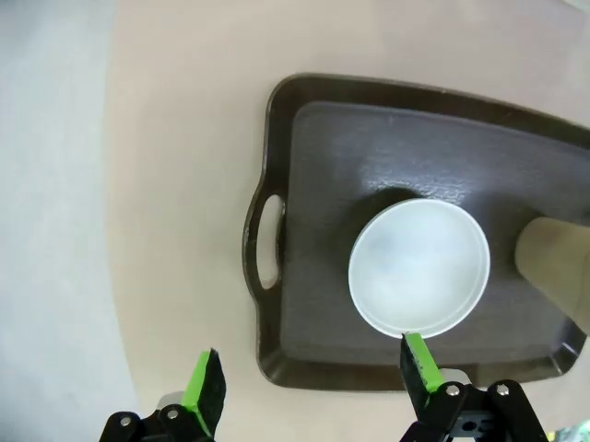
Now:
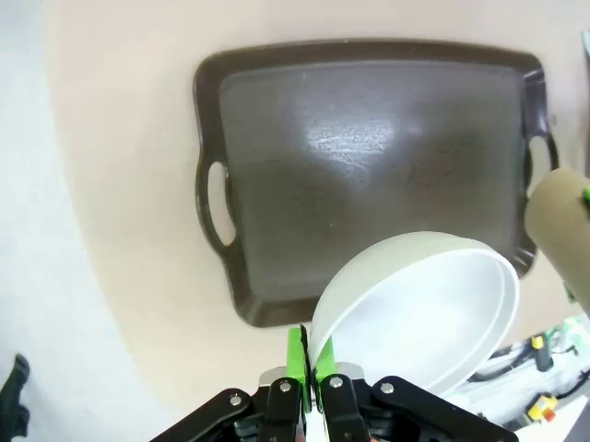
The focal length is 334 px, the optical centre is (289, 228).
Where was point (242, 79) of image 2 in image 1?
[323, 109]
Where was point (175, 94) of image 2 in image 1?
[245, 109]
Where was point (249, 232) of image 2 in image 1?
[294, 281]
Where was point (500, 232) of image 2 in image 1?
[549, 325]
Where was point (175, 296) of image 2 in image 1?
[195, 330]
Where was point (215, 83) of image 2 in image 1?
[292, 106]
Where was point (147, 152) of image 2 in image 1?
[200, 166]
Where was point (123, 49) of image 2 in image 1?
[196, 46]
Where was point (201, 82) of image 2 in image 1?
[277, 103]
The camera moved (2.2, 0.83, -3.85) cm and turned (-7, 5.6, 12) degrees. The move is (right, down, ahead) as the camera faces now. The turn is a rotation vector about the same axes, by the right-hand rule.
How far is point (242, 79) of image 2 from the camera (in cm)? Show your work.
Match in image 1: (323, 109)
Lens distortion: too large to triangulate
Depth by eye ~ 28.6 cm
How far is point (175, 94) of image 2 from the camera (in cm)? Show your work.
Match in image 1: (245, 109)
Lens distortion: too large to triangulate
Depth by eye ~ 28.3 cm
